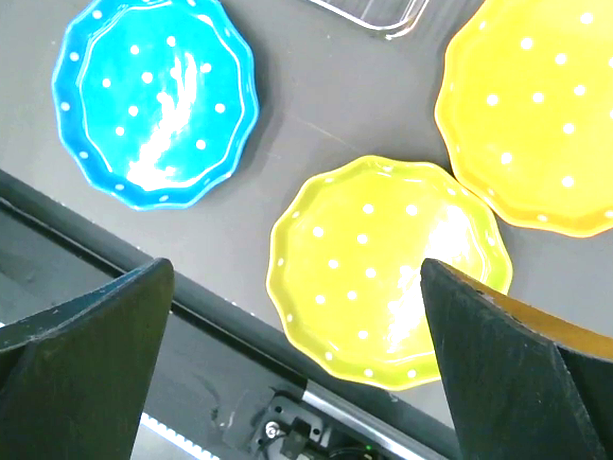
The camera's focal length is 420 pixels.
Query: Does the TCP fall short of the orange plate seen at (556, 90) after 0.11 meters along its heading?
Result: yep
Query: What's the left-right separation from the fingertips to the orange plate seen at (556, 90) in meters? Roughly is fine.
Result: The left-right offset of the orange plate seen at (556, 90) with respect to the end effector is 0.19 meters to the right.
